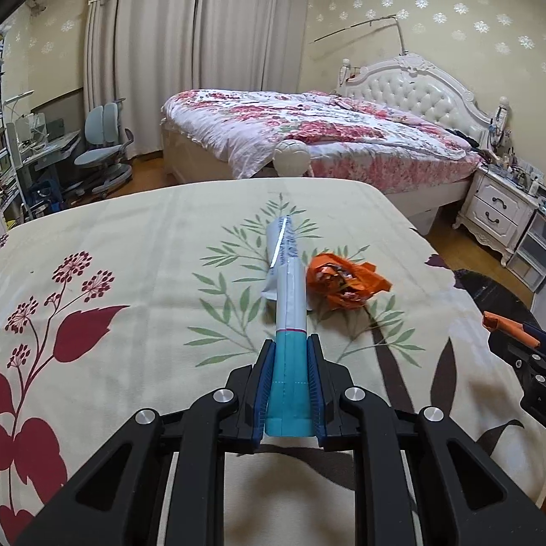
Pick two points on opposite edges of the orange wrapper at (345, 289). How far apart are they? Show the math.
Physical size ~ 3.6 cm
Opposite edges: (341, 307), (353, 262)
Size in pixels = sqrt((353 - 341)**2 + (307 - 262)**2) = 47 px
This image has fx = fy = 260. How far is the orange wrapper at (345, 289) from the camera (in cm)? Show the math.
Depth = focal length * physical size / size in pixels = 260 * 3.6 / 47 = 19.9 cm
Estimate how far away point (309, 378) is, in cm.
10.1
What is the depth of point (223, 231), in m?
0.277
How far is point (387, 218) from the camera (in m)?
0.339
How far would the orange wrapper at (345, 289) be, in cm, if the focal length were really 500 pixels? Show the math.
Depth = focal length * physical size / size in pixels = 500 * 3.6 / 47 = 38.3 cm
